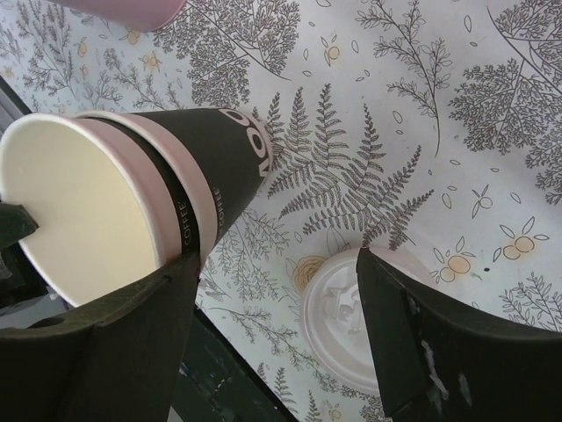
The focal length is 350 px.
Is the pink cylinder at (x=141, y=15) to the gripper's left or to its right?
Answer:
left
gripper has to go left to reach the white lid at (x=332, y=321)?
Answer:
No
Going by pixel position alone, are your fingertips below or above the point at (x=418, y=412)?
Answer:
Above
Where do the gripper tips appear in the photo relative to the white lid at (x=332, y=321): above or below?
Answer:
Above
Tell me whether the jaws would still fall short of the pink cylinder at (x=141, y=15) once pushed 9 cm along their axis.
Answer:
Yes
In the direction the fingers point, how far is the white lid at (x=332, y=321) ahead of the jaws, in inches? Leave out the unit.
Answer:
0.5
